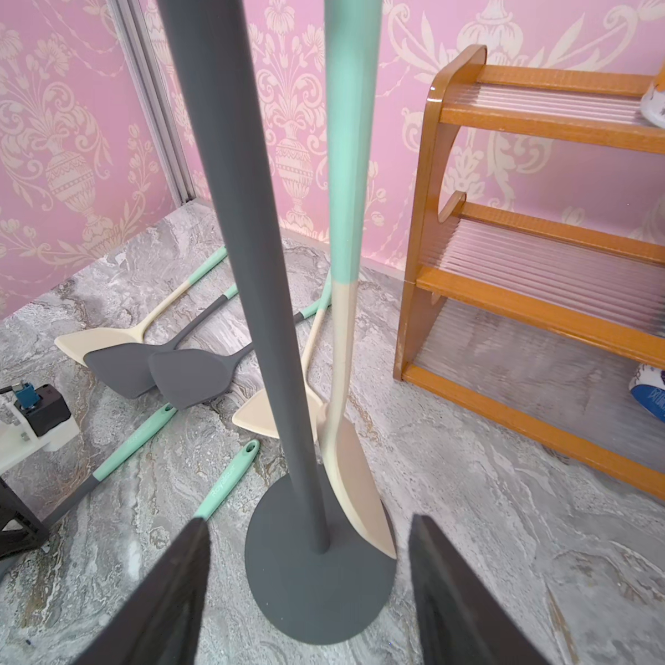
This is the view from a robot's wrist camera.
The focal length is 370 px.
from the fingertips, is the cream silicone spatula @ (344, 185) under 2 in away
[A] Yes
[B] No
B
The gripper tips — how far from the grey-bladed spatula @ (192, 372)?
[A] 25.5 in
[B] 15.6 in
B
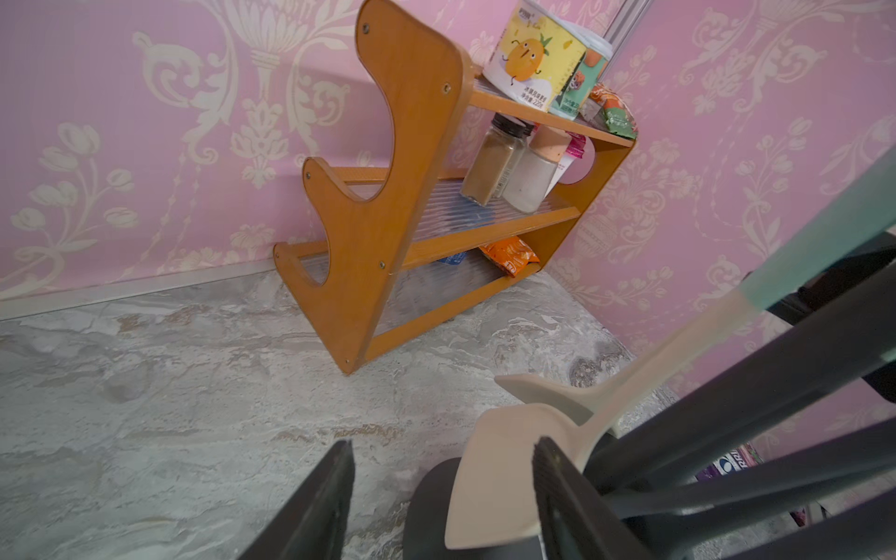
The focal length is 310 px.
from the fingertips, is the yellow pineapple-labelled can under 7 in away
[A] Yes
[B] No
B
